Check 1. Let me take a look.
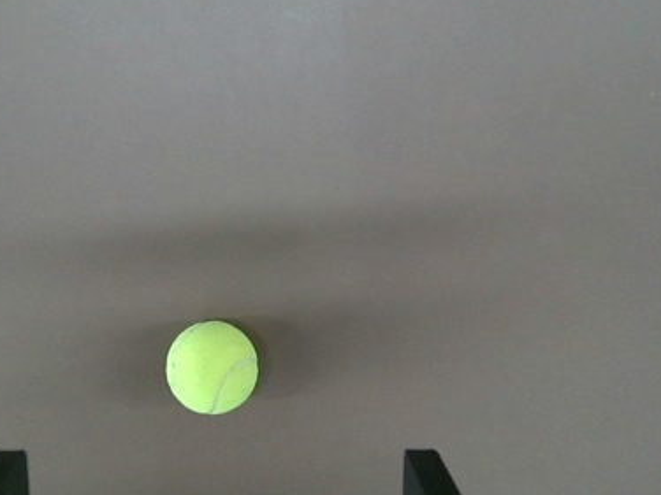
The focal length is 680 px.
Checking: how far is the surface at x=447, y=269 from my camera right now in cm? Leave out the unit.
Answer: 52.2
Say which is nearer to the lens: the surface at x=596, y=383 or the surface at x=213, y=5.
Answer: surface at x=213, y=5
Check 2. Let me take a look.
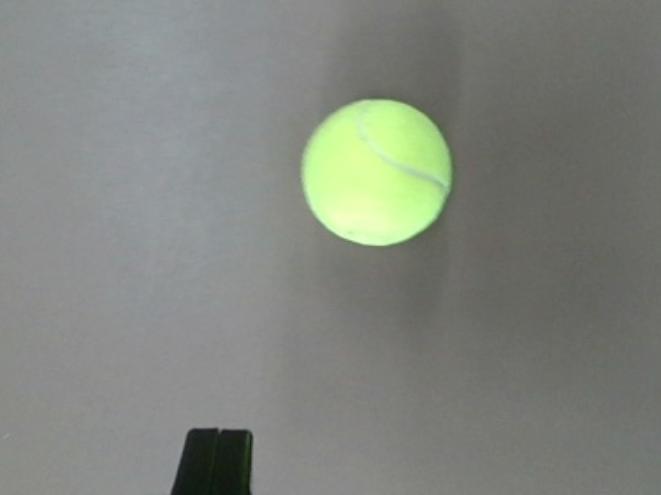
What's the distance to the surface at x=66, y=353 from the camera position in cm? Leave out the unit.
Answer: 33.5
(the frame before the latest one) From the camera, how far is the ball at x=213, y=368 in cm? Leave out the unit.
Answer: 46.7
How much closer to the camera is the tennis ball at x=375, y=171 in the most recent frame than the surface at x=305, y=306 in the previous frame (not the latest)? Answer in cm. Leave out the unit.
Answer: 25.0
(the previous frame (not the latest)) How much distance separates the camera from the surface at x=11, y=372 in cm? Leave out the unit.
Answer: 50.6
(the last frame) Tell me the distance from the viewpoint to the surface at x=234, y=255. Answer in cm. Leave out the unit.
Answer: 32.7
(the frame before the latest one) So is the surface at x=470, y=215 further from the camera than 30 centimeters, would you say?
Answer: Yep.
